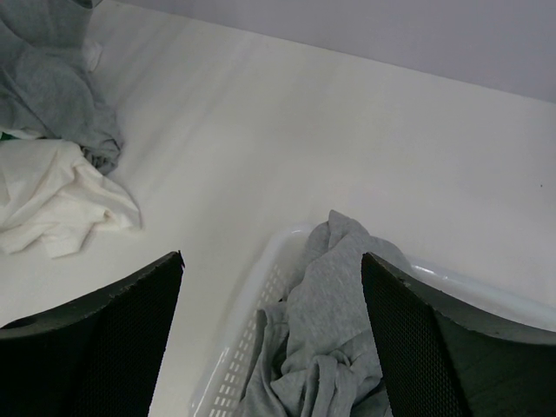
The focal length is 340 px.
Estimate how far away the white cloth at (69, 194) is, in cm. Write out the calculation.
True size ~ 16.2 cm
Edges: (69, 142), (69, 253)
Size in pixels = 253 - 142 = 111 px
Depth = focal length * true size / size in pixels = 340 * 16.2 / 111 = 49.6 cm
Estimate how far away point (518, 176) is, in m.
0.508
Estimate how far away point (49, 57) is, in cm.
53.2
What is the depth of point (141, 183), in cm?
51.7
